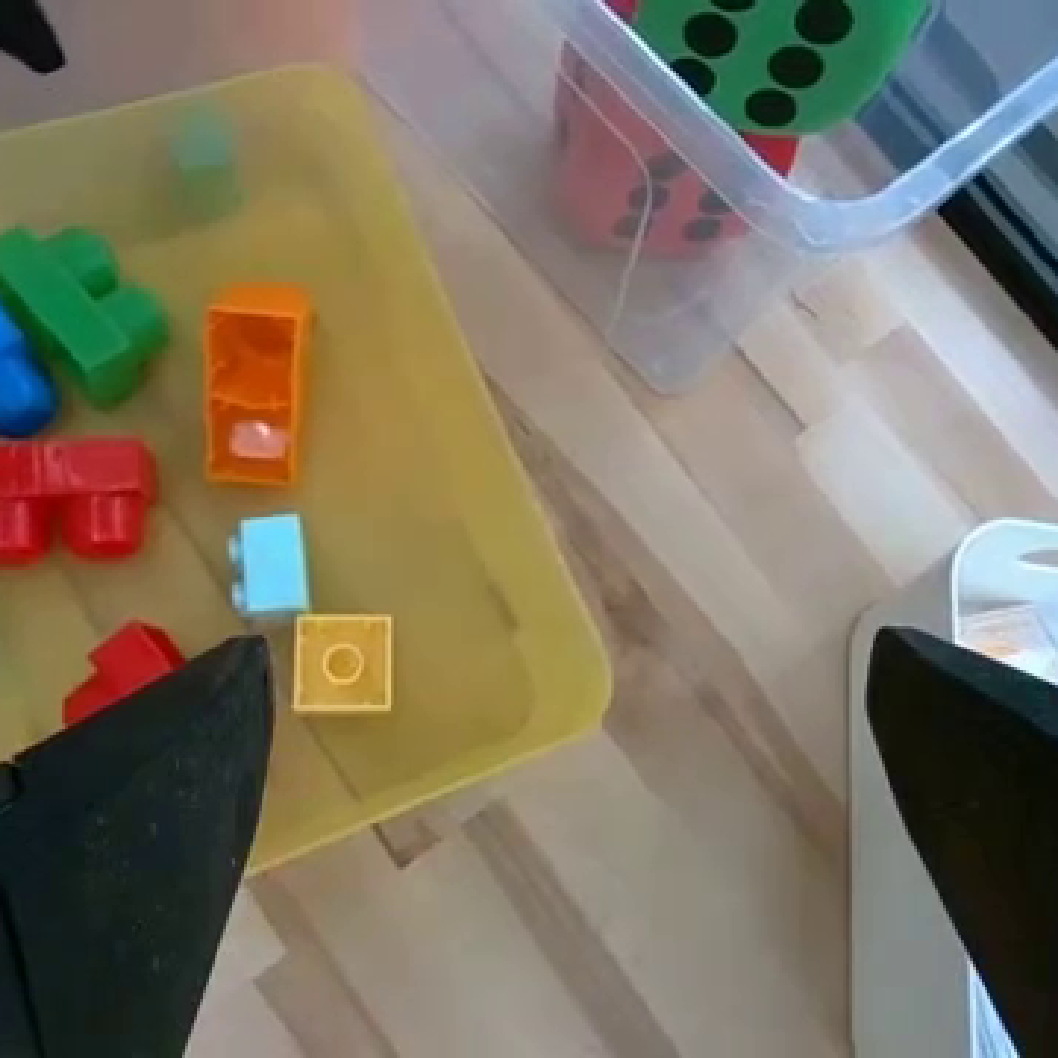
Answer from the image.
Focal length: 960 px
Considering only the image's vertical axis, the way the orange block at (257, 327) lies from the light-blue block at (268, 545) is up.
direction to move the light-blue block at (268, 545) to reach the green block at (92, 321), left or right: left
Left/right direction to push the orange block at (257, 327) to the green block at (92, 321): left.
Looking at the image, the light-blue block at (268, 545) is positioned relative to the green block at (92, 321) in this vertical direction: down.
